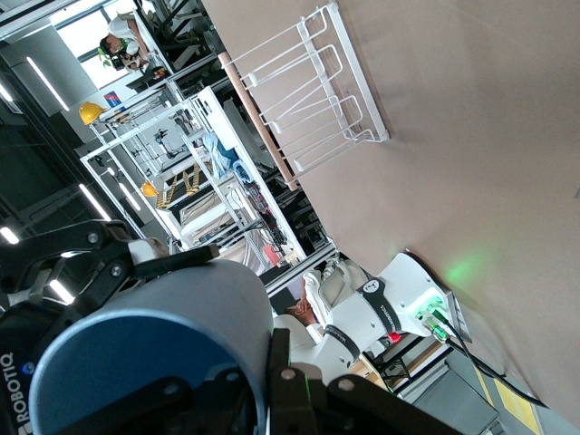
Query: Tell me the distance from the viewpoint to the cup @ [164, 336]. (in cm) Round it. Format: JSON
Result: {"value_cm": 17}
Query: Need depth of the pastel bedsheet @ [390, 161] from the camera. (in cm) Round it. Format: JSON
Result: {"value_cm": null}
